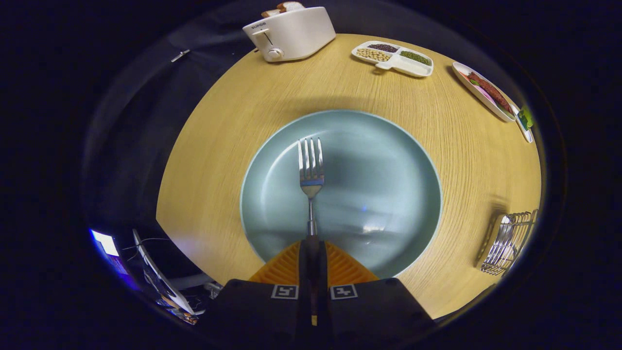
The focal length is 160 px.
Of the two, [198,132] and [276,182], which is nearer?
[276,182]

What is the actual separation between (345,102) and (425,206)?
0.588 feet

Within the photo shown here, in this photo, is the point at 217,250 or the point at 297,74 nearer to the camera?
the point at 217,250

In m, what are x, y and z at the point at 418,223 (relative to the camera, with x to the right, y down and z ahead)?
(0.102, 0.048, 0.129)

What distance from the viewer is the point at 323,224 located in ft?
0.518

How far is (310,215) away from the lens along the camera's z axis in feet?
0.515

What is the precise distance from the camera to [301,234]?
0.525ft

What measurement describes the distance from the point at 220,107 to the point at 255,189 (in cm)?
25.0

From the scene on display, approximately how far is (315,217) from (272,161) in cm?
8.5

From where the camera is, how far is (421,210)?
131mm

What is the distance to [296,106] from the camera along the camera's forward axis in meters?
0.209

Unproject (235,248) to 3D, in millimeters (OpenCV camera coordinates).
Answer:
(-108, 105, 179)

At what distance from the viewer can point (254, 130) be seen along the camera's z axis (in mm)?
215

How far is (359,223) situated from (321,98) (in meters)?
0.197

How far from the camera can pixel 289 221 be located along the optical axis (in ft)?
0.541

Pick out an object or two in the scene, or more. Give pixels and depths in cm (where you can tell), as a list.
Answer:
- white toaster (289, 34)
- round wooden table (233, 127): 22.9 cm
- white dish (480, 90)
- divided white tray (393, 58)
- plate (388, 160): 15.5 cm
- fork (310, 169): 17.0 cm

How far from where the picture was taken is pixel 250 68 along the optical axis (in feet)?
0.926

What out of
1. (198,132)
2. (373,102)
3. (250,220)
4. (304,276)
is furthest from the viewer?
(198,132)
